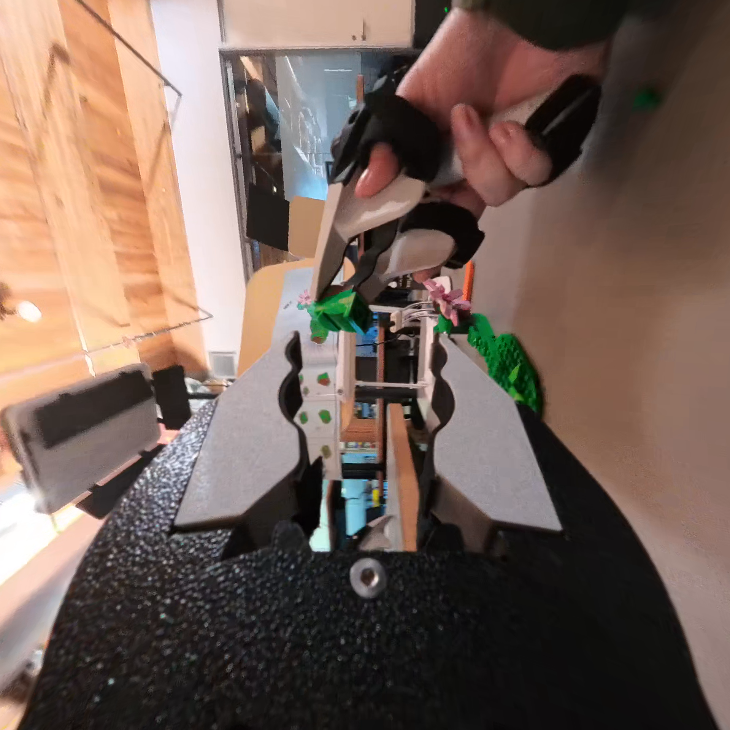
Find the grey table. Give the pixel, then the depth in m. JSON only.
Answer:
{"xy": [632, 355], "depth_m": 0.138}

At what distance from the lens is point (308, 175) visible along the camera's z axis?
3642 mm

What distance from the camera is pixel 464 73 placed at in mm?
144

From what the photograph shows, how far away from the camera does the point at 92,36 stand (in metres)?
2.89

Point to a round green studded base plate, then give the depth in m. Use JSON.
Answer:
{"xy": [509, 367], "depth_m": 0.243}

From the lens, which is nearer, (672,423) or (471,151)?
(672,423)

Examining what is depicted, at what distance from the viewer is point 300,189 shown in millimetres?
3692

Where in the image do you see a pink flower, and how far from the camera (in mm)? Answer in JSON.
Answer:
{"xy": [450, 304], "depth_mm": 307}

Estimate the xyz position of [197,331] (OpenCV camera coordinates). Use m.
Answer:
(-2.208, -0.438, 4.029)

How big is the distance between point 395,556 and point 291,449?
0.04 m

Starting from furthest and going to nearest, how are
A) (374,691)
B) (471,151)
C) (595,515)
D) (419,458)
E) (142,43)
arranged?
1. (142,43)
2. (419,458)
3. (471,151)
4. (595,515)
5. (374,691)

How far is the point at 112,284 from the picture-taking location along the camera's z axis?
2.68 m

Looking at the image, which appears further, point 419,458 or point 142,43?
point 142,43

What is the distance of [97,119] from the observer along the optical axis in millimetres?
2931

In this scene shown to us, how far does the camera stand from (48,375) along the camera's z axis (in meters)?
2.49

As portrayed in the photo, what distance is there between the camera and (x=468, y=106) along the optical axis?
145 mm

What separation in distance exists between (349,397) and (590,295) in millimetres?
377

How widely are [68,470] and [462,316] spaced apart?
714 mm

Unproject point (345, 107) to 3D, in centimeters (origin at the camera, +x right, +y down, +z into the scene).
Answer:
(-22.5, -289.4, 344.6)

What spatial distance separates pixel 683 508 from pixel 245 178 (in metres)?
4.50
